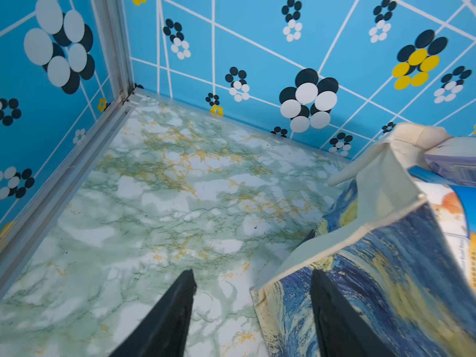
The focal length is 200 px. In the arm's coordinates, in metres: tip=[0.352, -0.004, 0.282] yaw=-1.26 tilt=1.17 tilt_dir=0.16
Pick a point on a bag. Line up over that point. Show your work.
Bag: at (385, 255)
Going straight down, the gripper lands at: (188, 320)
Gap right in the image ≈ 0.141 m
Gap up in the image ≈ 0.033 m
Image right, in the arm's axes = (cos(yaw), sin(yaw)) = (cos(-1.26), sin(-1.26)) = (0.306, -0.952)
Image up, in the arm's axes = (-sin(yaw), cos(yaw)) = (0.952, 0.306)
Move = gap right × image right + gap up × image up = 0.141 × (0.306, -0.952) + 0.033 × (0.952, 0.306) = (0.075, -0.124) m
New position = tip + move = (0.352, -0.004) + (0.075, -0.124) = (0.427, -0.128) m
Distance to move = √(0.075² + (-0.124)²) = 0.145 m
Lined up to begin with (within 0.02 m)? 0.145 ≥ 0.02, so no
